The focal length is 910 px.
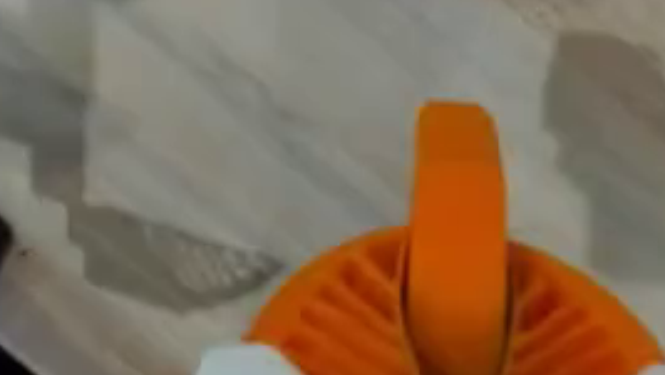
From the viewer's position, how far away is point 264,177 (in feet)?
1.31

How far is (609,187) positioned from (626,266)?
0.111 feet

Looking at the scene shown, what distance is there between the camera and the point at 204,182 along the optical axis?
0.41m

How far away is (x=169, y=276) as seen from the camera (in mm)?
434

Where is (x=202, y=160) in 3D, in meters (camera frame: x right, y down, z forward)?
(-0.056, -0.012, 0.409)

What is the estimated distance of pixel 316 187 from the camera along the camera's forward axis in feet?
1.28

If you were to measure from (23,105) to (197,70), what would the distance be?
3.64 inches

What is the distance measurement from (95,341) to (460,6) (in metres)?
0.25

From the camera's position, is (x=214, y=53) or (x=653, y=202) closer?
(x=653, y=202)

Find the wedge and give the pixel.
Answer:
[452,182]

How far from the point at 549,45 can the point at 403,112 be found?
6.5cm

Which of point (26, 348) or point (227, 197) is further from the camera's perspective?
point (26, 348)

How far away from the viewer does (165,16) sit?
1.294ft

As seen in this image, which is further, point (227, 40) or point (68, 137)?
point (68, 137)

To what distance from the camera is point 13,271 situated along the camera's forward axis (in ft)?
1.54

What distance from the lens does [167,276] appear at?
0.43 metres

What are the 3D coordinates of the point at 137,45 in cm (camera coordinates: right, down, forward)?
(-8.1, -6.0, 40.4)

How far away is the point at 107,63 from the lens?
0.41m
